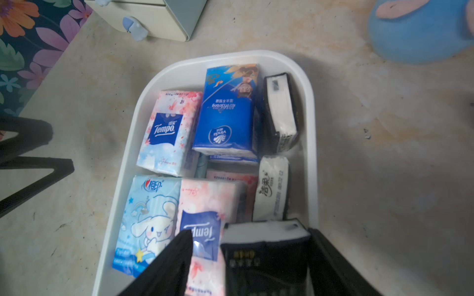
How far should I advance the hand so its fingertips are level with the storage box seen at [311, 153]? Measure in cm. Still 3.2cm.
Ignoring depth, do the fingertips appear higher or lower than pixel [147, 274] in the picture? The fingertips are higher in the picture.
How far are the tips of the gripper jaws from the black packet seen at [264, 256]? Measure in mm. About 17mm.
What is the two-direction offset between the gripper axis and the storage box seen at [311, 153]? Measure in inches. The gripper should go 1.7in to the right and 1.4in up.
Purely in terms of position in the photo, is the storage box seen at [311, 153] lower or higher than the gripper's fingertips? The storage box seen at [311, 153] is higher in the photo.
